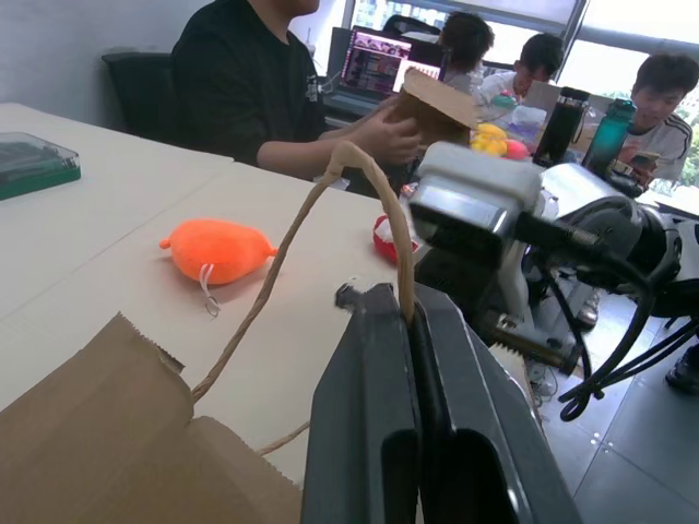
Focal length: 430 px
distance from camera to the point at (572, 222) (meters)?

Approximately 0.25 meters.

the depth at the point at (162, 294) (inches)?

Depth: 15 inches.

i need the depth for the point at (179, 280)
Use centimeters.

42 centimeters, roughly.

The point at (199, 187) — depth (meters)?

Roughly 0.64 meters.

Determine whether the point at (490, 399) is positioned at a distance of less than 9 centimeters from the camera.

Yes

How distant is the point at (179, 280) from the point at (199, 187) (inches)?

My estimate is 10 inches.

